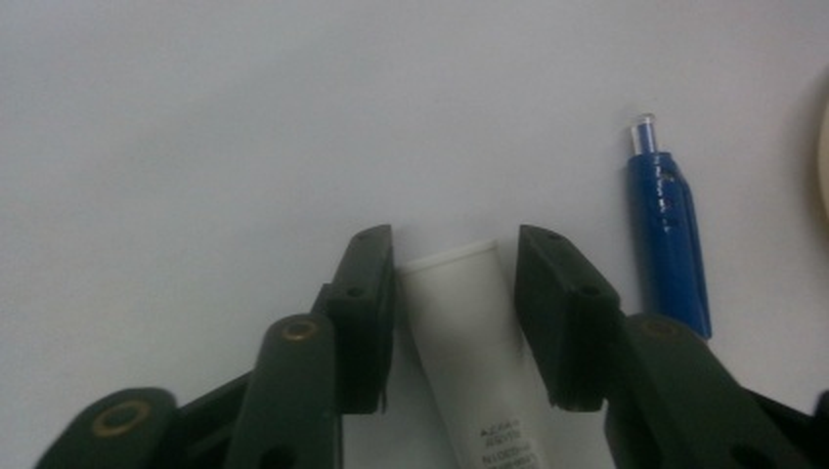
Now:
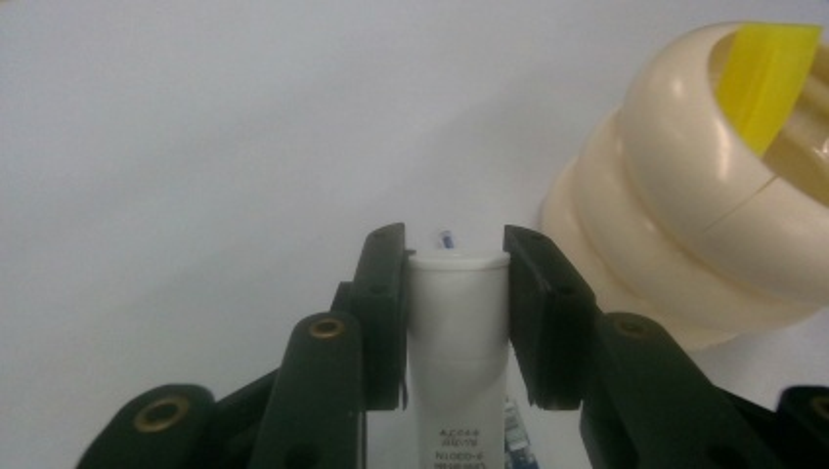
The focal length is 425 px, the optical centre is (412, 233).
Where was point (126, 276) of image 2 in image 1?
[150, 136]
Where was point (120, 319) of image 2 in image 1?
[145, 200]
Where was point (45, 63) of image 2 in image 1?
out of view
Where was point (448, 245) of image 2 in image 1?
[642, 135]
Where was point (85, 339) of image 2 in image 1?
[102, 223]
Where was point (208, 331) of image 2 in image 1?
[264, 232]
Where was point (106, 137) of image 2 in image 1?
out of view
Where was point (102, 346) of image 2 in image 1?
[125, 237]
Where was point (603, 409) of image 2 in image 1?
on the gripper
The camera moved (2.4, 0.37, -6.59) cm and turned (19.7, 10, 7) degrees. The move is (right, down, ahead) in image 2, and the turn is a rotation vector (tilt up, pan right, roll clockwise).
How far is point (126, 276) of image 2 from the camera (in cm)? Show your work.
Match in image 1: (150, 136)
Lens distortion: small
With the camera's turn undone = (150, 136) rotated by (-19.7, -10, -7) degrees = (34, 323)
Shift in x = 34 - 126 = -92 px
Pixels from centre = 34 - 412 = -378 px
Depth = (focal length * move right - pixels from centre * move ahead) / shift = (425 * 2.4 - (-378) * (-6.59)) / (-92) = (1020 - 2491.02) / (-92) = -1471.02 / (-92) = 16.0 cm
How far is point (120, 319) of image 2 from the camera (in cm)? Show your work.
Match in image 1: (145, 200)
Lens distortion: small
With the camera's turn undone = (145, 200) rotated by (-19.7, -10, -7) degrees = (16, 401)
Shift in x = 16 - 120 = -104 px
Pixels from centre = 16 - 412 = -396 px
Depth = (focal length * move right - pixels from centre * move ahead) / shift = (425 * 2.4 - (-396) * (-6.59)) / (-104) = (1020 - 2609.64) / (-104) = -1589.64 / (-104) = 15.3 cm
